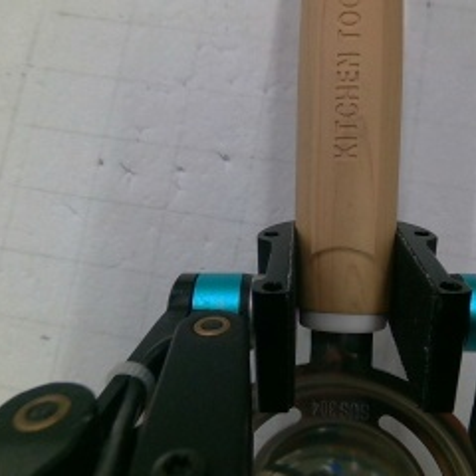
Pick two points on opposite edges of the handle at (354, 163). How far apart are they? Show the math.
Physical span ≈ 2.0 cm
Edge pixels: (296, 162), (397, 164)
Apparent span = √((397 − 296)² + (164 − 162)²) = 101 px
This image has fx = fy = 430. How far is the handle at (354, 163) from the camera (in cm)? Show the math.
Depth = focal length × physical span ÷ apparent span = 430 × 2.0 ÷ 101 = 8.5 cm
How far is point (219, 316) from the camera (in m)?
0.071
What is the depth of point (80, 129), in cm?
13.5
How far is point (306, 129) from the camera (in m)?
0.084
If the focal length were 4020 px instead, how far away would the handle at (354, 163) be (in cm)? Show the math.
Depth = focal length × physical span ÷ apparent span = 4020 × 2.0 ÷ 101 = 79.6 cm
